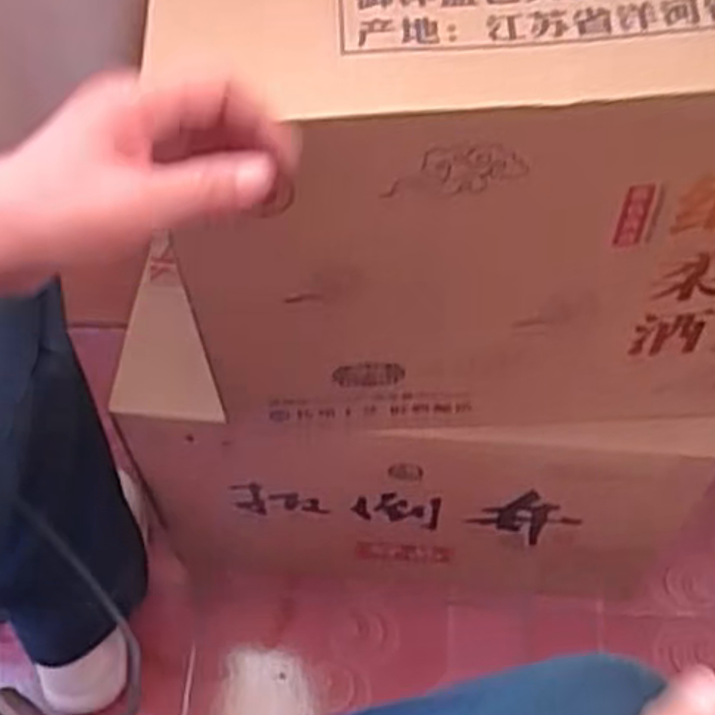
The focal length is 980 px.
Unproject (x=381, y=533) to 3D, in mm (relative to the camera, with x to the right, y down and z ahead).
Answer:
(21, 151, 823)

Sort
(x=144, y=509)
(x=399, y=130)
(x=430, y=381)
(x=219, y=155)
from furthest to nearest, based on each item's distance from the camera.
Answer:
(x=144, y=509) > (x=430, y=381) > (x=399, y=130) > (x=219, y=155)

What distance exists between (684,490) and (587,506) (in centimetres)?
7.4

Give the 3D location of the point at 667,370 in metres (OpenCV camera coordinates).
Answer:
(0.197, 0.011, 0.636)

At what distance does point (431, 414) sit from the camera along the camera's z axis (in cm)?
66.6

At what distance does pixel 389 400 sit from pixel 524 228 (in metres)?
0.17

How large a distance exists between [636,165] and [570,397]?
20.3 centimetres

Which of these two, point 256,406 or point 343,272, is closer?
point 343,272

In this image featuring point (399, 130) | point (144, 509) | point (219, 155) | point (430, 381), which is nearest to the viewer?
point (219, 155)

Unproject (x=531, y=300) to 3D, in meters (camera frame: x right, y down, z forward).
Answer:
(0.099, -0.030, 0.573)

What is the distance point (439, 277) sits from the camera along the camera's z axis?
1.806 ft

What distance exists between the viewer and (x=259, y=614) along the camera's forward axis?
35.51 inches

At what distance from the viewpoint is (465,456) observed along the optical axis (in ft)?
2.29

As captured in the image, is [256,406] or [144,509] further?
[144,509]

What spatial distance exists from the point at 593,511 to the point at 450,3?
41.6 cm

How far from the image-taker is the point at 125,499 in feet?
2.81

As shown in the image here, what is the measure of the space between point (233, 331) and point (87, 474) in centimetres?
32.4

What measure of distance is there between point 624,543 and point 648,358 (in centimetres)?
25.1

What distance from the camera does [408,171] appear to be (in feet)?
1.58

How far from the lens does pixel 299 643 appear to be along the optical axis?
2.986 feet

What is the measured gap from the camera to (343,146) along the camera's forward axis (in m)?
0.47

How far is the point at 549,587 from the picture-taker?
88.0 centimetres

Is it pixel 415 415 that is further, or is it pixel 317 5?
pixel 415 415
